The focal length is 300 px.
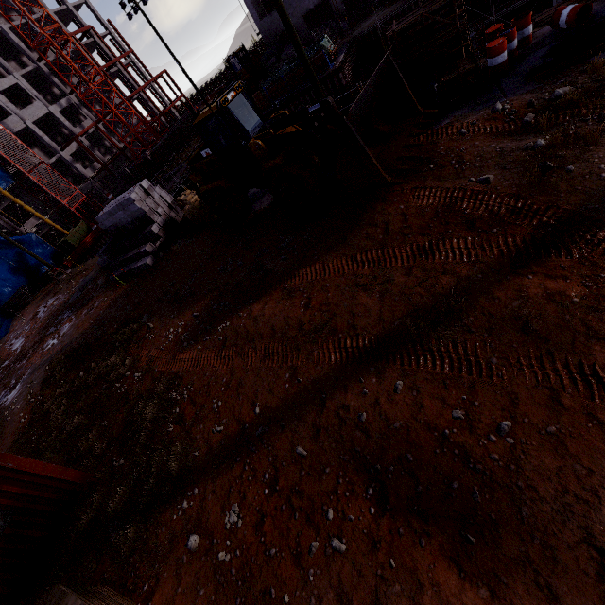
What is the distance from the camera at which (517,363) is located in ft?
15.7

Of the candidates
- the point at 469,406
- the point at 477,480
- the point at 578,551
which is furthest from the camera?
the point at 469,406

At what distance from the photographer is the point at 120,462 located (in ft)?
26.8

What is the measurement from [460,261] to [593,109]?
5.20 metres

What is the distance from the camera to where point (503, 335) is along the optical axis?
5148mm

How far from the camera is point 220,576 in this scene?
17.2 ft

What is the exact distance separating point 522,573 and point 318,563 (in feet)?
8.84

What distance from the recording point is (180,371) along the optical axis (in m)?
9.41

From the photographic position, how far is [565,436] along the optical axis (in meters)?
4.00

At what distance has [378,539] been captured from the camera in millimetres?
4469

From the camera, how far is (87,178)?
4000 centimetres

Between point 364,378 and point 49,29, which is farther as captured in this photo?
point 49,29

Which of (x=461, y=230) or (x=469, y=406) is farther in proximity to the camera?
(x=461, y=230)

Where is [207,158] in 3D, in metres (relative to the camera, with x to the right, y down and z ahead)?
(-3.97, -6.03, 12.65)

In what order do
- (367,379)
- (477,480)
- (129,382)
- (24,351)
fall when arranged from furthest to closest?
(24,351) → (129,382) → (367,379) → (477,480)

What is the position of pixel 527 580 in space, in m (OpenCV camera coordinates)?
(2.57, 3.19, 3.47)

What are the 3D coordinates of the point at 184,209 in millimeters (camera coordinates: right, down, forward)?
(-6383, -5050, 16406)

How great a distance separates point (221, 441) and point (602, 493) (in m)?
6.42

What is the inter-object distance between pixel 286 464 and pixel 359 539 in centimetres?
180

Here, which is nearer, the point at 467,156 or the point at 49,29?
the point at 467,156

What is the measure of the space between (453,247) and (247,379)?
584cm

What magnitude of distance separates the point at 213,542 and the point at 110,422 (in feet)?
20.3

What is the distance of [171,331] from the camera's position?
11.3 m
